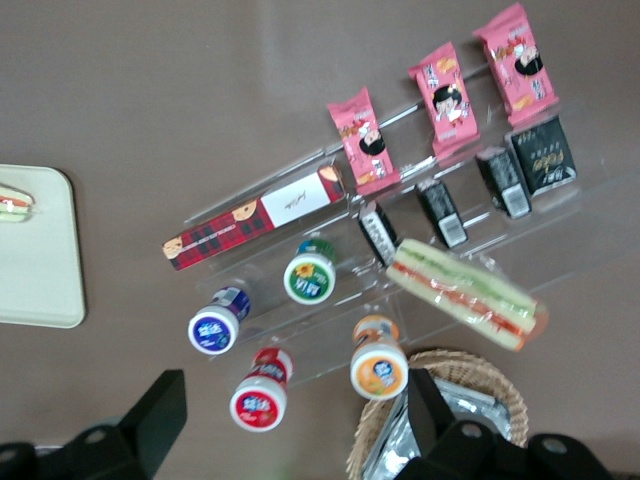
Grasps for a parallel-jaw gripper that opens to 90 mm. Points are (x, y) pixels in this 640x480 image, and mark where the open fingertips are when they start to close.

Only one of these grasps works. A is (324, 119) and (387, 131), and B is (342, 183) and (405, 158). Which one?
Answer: A

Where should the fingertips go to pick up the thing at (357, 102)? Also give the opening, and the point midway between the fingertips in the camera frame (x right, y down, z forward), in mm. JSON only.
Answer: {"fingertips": [[330, 130], [395, 153]], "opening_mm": 90, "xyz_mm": [50, -128, 502]}

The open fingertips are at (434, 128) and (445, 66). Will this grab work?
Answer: No

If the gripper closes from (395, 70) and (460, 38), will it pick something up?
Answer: No

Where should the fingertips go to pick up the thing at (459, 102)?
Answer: [[415, 114], [469, 93]]

